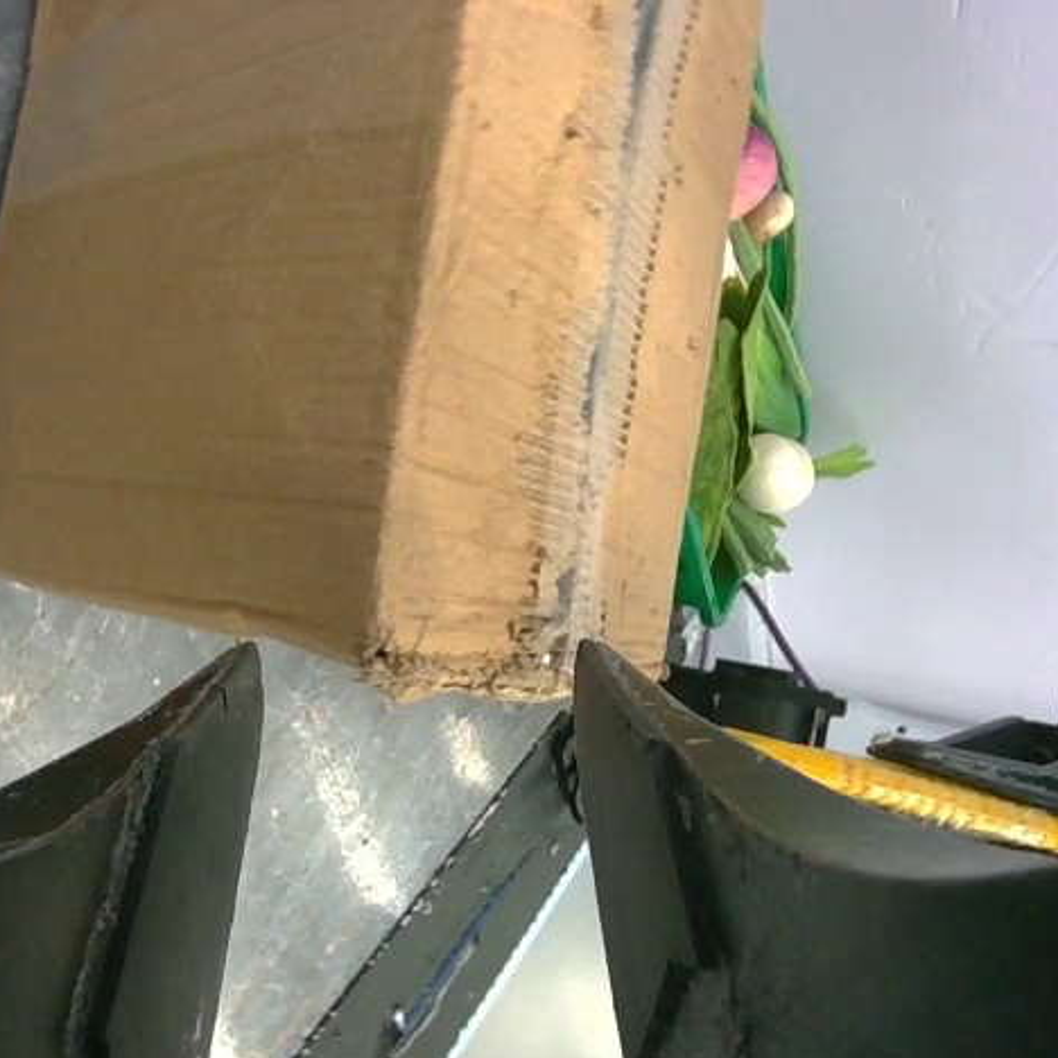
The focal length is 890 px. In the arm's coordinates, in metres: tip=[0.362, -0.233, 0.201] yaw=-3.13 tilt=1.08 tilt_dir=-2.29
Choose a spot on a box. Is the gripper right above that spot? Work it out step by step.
Box: at (335, 371)
Going straight down, the gripper lands at: (233, 621)
Error right in the image ≈ 0.014 m
Error up in the image ≈ 0.049 m
Image right, in the arm's axes = (cos(yaw), sin(yaw)) = (cos(-3.13), sin(-3.13)) = (-1.000, -0.012)
Image up, in the arm's axes = (-sin(yaw), cos(yaw)) = (0.012, -1.000)
Move = error right × image right + error up × image up = 0.014 × (-1.000, -0.012) + 0.049 × (0.012, -1.000) = (-0.013, -0.049) m
Target = tip + move = (0.362, -0.233) + (-0.013, -0.049) = (0.349, -0.282) m
Distance to move = √((-0.013)² + (-0.049)²) = 0.051 m
Lined up (within 0.02 m)? 0.051 ≥ 0.02, so no
